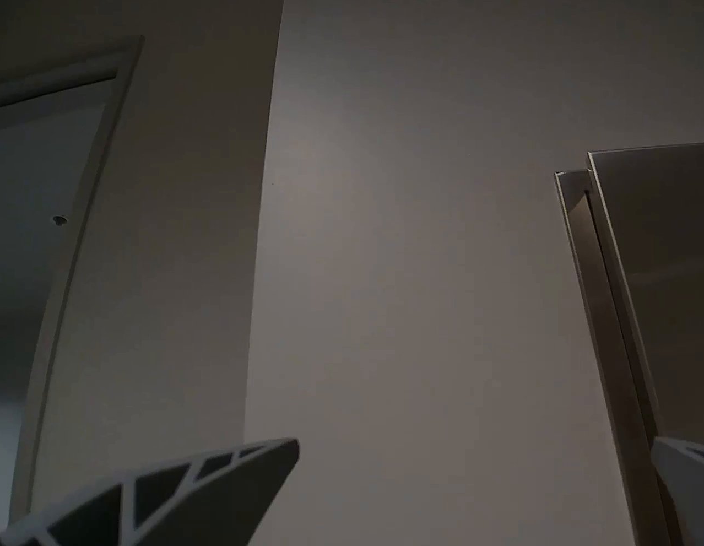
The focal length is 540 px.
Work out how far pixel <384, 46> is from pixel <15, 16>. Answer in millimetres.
1244
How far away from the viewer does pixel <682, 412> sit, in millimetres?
309
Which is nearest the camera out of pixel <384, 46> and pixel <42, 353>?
pixel <384, 46>
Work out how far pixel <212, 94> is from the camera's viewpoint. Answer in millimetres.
1059
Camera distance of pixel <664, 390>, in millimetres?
319
